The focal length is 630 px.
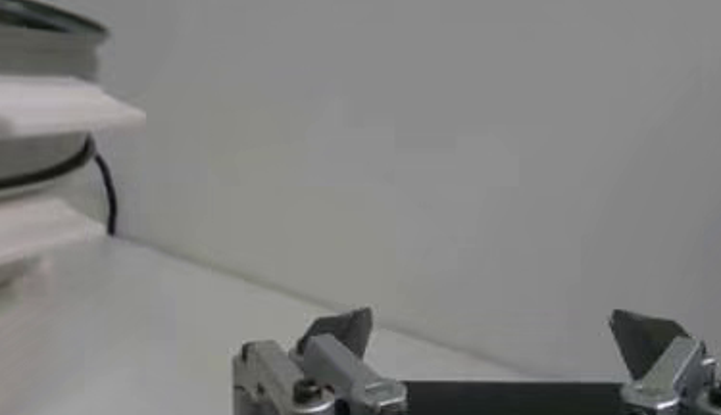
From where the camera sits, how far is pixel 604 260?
0.51 metres

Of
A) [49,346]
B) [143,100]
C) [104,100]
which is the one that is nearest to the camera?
[104,100]

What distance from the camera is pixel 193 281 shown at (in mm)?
617

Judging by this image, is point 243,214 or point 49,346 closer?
point 49,346

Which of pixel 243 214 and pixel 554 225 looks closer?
pixel 554 225

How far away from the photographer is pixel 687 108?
1.533 feet

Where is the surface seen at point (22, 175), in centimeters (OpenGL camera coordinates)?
(-15.8, 1.6, -32.6)

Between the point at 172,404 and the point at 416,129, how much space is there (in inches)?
11.30

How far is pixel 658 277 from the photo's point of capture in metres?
0.50

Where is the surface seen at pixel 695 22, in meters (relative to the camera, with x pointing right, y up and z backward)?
(0.263, 0.146, -0.454)

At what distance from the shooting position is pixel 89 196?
688 mm

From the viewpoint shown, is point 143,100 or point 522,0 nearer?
point 522,0

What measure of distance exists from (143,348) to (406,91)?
294 mm

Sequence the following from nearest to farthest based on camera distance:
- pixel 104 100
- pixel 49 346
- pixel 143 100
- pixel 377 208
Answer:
pixel 104 100, pixel 49 346, pixel 377 208, pixel 143 100

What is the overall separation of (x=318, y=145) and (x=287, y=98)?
5.2 centimetres

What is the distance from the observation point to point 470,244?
55.6cm

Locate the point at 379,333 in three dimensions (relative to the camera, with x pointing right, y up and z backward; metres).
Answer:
(0.020, -0.113, -0.583)

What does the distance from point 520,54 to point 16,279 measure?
386 millimetres

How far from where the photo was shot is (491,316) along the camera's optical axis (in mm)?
560

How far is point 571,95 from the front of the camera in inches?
19.75

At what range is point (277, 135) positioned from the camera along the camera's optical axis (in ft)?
1.99

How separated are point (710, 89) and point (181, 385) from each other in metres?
0.45

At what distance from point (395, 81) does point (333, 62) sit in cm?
6.1
